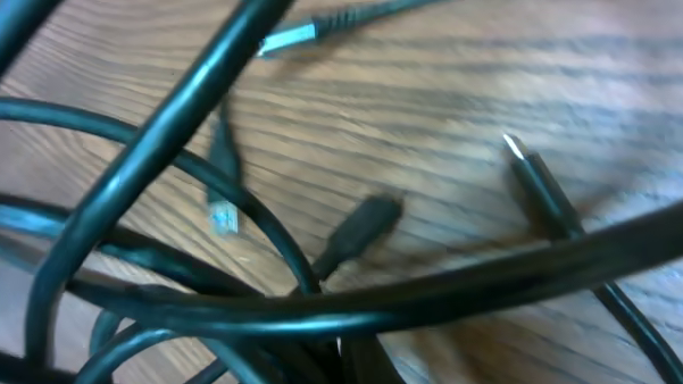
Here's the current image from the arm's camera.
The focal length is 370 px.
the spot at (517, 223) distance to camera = 108 millimetres
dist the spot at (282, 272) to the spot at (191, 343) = 56 millimetres
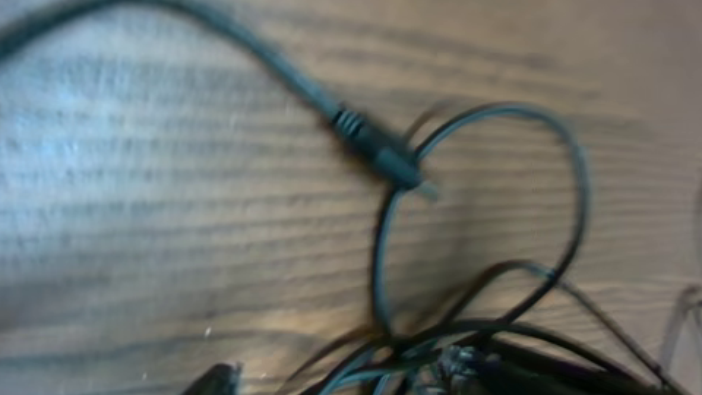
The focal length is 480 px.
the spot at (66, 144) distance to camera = 103 millimetres
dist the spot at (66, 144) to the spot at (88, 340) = 46 millimetres
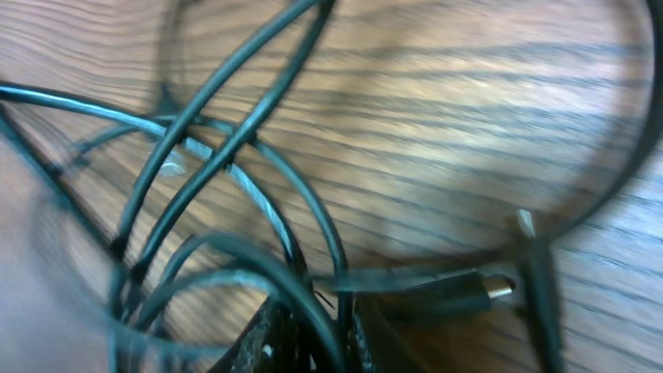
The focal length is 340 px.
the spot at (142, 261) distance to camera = 170 millimetres
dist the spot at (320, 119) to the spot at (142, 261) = 118 millimetres
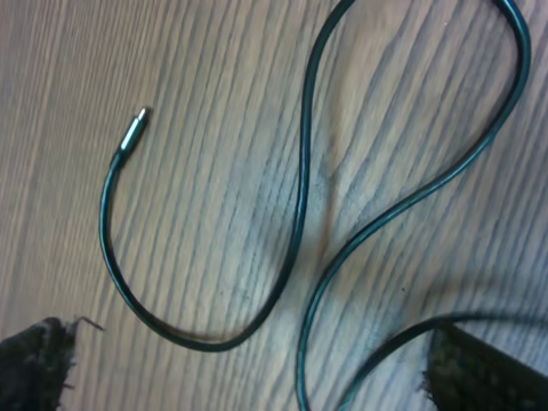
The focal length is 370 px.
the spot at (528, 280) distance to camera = 164 millimetres
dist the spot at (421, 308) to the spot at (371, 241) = 39 millimetres
